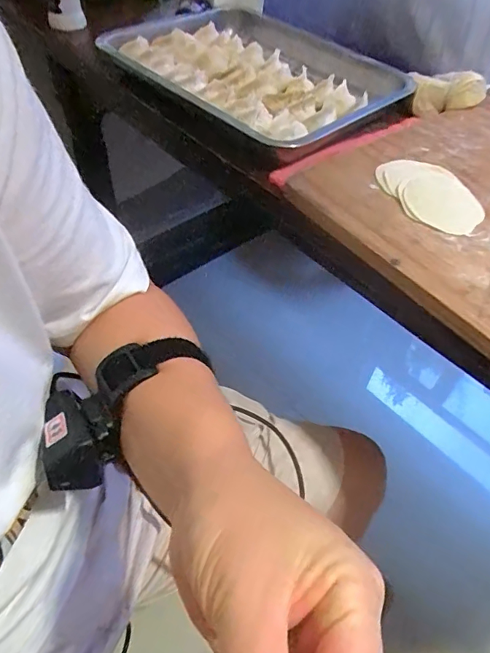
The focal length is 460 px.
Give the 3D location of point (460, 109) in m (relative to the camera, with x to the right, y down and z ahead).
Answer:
(0.273, -0.275, 0.575)

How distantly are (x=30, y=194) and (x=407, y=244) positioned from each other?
30.2 centimetres

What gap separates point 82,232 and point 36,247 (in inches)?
1.56

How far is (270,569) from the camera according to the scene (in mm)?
162

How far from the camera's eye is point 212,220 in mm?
1402

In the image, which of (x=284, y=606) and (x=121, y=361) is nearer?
(x=284, y=606)

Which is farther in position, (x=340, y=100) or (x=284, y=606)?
(x=340, y=100)

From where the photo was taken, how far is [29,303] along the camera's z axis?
0.271m

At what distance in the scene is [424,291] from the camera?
0.368 meters

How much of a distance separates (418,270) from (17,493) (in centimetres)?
32.8

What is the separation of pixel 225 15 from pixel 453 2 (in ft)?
1.092

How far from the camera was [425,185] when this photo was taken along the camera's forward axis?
0.450 m

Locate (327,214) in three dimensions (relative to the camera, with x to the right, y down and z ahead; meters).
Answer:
(0.076, -0.104, 0.424)

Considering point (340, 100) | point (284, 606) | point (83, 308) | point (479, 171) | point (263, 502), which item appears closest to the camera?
point (284, 606)

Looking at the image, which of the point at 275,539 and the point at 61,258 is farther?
the point at 61,258

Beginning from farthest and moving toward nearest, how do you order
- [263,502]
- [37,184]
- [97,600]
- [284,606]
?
[97,600], [37,184], [263,502], [284,606]

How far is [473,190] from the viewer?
1.510ft

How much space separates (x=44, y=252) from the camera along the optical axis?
0.262 metres

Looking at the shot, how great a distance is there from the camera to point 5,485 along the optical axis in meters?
0.259

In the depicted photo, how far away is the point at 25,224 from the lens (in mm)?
243

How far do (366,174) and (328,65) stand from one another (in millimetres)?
283

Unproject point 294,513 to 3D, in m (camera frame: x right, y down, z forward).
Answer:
(0.020, 0.074, 0.183)

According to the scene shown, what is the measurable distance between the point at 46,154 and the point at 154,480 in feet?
0.613
